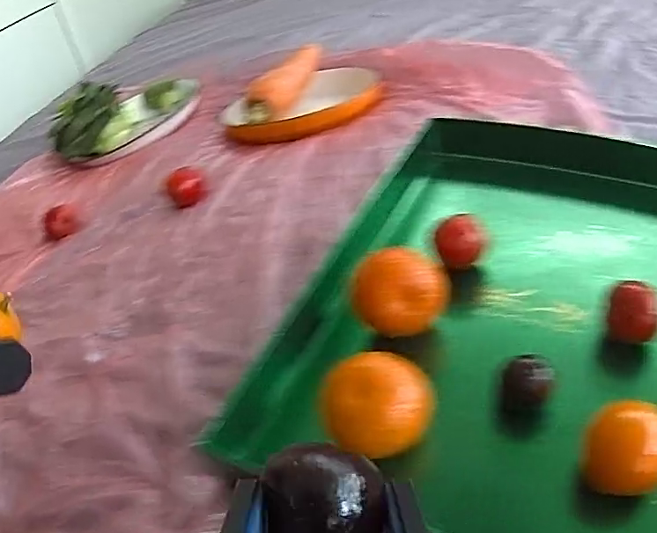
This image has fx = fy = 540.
<question>what depth is the dark plum at (326, 508) at
(Unit: centimeters)</question>
<answer>10.3 cm</answer>
